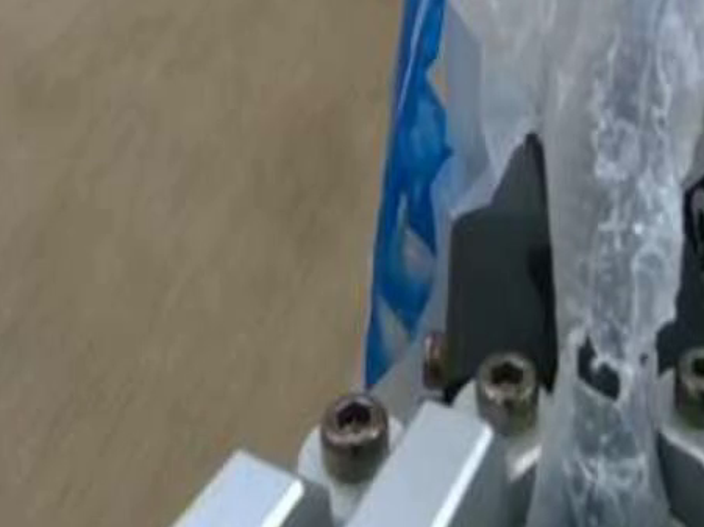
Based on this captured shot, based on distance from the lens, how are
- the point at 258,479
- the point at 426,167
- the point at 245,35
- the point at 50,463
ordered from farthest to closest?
the point at 245,35, the point at 50,463, the point at 426,167, the point at 258,479

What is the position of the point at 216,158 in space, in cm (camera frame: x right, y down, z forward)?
(-7.6, -4.7, 46.2)

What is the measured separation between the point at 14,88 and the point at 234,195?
0.133 meters

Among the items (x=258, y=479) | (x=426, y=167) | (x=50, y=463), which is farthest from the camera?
(x=50, y=463)

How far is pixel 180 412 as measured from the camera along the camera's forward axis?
1.372 feet

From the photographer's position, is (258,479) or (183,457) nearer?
(258,479)

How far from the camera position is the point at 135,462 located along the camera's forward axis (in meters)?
0.410

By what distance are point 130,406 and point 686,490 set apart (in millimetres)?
359

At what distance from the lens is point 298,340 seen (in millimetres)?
433

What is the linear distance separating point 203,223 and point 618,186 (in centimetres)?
36.9

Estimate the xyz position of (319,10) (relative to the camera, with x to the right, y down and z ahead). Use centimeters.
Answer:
(-1.9, -12.4, 49.8)

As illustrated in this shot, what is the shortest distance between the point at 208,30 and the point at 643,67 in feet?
1.369

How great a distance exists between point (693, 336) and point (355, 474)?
50 millimetres

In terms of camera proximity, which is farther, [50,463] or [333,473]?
[50,463]

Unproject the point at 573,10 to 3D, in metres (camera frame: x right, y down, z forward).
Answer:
(0.034, -0.029, 0.111)

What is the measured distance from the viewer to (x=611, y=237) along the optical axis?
3.92 inches

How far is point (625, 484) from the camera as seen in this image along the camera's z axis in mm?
92

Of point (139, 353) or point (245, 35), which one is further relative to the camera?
point (245, 35)

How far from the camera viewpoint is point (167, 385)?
422 millimetres

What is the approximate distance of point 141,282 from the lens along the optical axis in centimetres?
43.8

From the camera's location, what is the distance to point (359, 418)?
103 mm

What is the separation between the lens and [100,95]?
0.470 meters

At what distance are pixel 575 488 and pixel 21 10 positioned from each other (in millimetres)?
468
